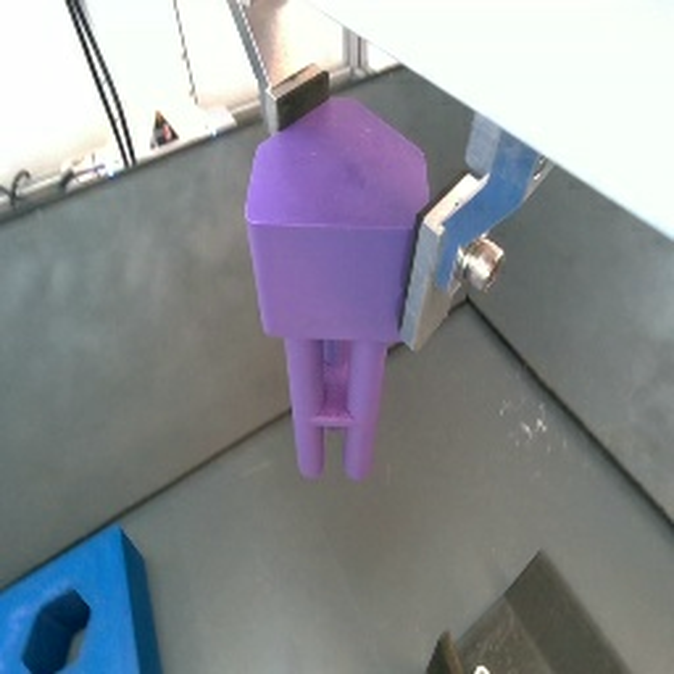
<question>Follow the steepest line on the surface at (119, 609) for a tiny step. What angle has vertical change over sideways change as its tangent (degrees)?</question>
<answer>Approximately 2°</answer>
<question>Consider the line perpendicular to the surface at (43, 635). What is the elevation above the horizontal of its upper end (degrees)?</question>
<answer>Approximately 2°</answer>
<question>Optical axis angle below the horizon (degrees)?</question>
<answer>Approximately 47°</answer>
